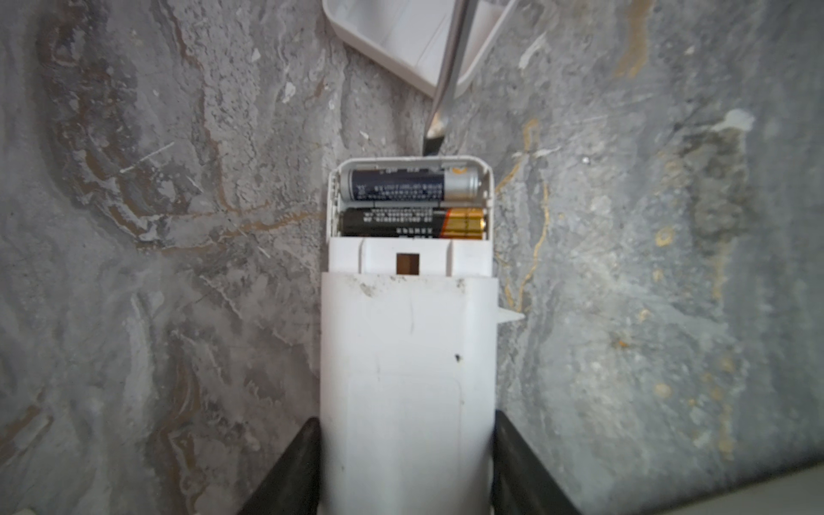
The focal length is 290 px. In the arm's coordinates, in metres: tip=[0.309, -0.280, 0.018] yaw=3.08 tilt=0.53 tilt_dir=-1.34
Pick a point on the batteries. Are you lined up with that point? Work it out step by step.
Batteries: pixel (392, 185)
Where the gripper would land: (400, 433)
Gap right in the image ≈ -0.002 m
Gap up in the image ≈ 0.074 m
Image right, in the arm's axes = (cos(yaw), sin(yaw)) = (cos(3.08), sin(3.08)) = (-0.998, 0.062)
Image up, in the arm's axes = (-sin(yaw), cos(yaw)) = (-0.062, -0.998)
Move = gap right × image right + gap up × image up = -0.002 × (-0.998, 0.062) + 0.074 × (-0.062, -0.998) = (-0.003, -0.074) m
New position = tip + move = (0.309, -0.280) + (-0.003, -0.074) = (0.306, -0.354) m
Length of the move = √((-0.003)² + (-0.074)²) = 0.074 m
Lined up (within 0.02 m)? 0.074 ≥ 0.02, so no
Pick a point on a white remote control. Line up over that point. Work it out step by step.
White remote control: pixel (408, 356)
Where the gripper would land: (400, 433)
Gap right in the image ≈ 0.004 m
Gap up in the image ≈ 0.026 m
Image right, in the arm's axes = (cos(yaw), sin(yaw)) = (cos(3.08), sin(3.08)) = (-0.998, 0.062)
Image up, in the arm's axes = (-sin(yaw), cos(yaw)) = (-0.062, -0.998)
Move = gap right × image right + gap up × image up = 0.004 × (-0.998, 0.062) + 0.026 × (-0.062, -0.998) = (-0.006, -0.026) m
New position = tip + move = (0.309, -0.280) + (-0.006, -0.026) = (0.303, -0.306) m
Length of the move = √((-0.006)² + (-0.026)²) = 0.027 m
Lined up before the move (within 0.02 m)? 0.027 ≥ 0.02, so no
